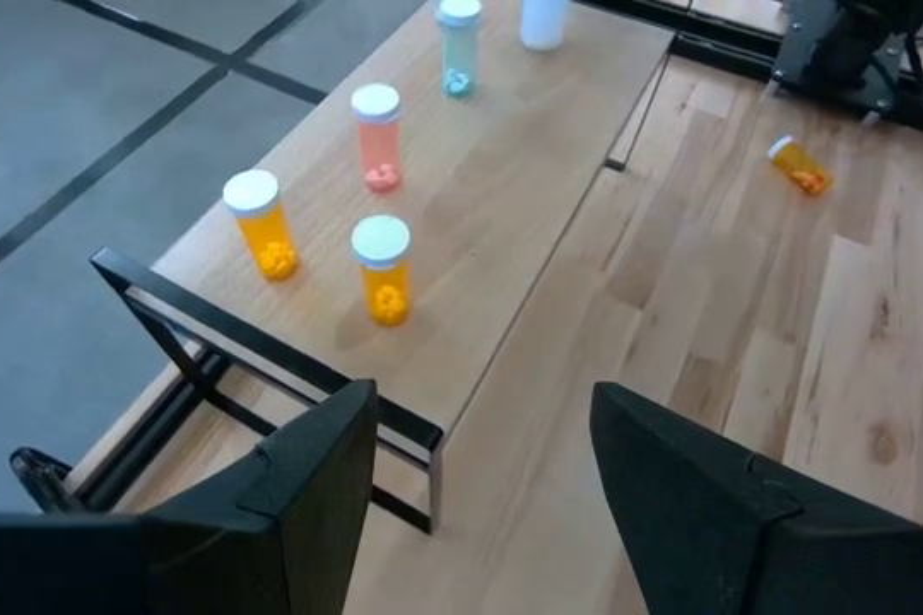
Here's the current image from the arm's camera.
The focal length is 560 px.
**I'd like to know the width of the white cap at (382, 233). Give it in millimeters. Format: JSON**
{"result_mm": 25}

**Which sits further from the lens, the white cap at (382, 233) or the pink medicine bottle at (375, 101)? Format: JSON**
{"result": "pink medicine bottle"}

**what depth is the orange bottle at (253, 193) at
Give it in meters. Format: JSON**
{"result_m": 0.265}

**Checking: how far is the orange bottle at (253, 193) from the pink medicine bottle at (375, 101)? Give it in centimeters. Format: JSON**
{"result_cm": 8.7}

